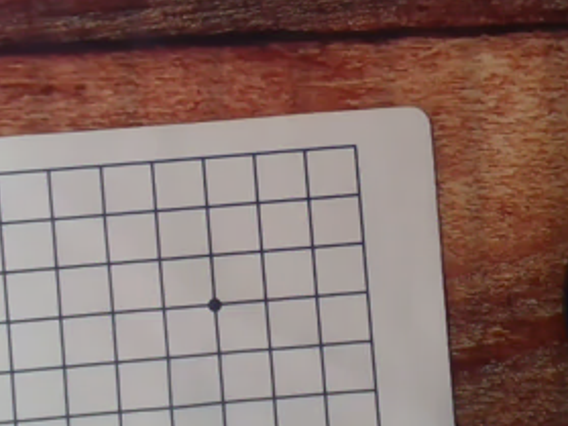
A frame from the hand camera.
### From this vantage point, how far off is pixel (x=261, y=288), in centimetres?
Around 42.6 cm.

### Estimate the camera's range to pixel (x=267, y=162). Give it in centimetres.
Approximately 42.5 cm.

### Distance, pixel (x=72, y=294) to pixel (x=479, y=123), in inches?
approx 8.0 in

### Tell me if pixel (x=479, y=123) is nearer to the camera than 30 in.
Yep

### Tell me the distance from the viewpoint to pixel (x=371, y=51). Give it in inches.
About 16.7 in.

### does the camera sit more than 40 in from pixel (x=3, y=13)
Nope

